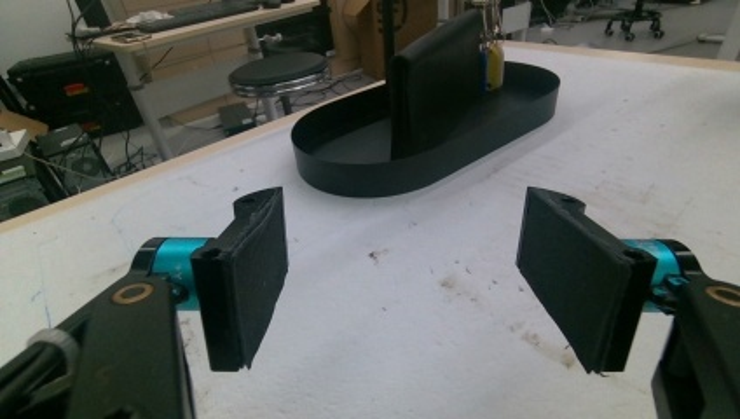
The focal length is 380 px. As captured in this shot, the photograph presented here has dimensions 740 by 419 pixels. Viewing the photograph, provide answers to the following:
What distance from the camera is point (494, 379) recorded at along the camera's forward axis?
162mm

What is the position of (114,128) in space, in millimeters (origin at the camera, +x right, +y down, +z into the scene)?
(-1493, -468, 2205)

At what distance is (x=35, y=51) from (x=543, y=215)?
9.611 ft

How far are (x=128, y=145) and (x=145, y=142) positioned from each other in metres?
0.122

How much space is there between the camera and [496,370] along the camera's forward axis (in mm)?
166

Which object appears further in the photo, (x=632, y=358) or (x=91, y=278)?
(x=91, y=278)

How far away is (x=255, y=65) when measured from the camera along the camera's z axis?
121.2 centimetres

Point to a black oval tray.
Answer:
[349, 164]

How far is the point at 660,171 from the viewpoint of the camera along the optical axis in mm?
281

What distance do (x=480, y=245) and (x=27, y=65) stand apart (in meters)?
2.709

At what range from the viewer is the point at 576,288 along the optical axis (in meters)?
0.080

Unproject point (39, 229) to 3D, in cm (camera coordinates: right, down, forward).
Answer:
(-26.9, 1.8, 30.6)

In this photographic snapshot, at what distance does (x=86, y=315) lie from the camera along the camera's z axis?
0.210 ft

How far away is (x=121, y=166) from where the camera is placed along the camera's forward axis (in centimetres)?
177.8

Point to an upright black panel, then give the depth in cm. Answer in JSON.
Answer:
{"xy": [437, 82], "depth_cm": 31.6}

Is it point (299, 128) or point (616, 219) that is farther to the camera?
point (299, 128)

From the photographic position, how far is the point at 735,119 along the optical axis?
33.7 cm

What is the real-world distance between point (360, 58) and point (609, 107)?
8.101ft

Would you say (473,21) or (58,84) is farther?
(58,84)
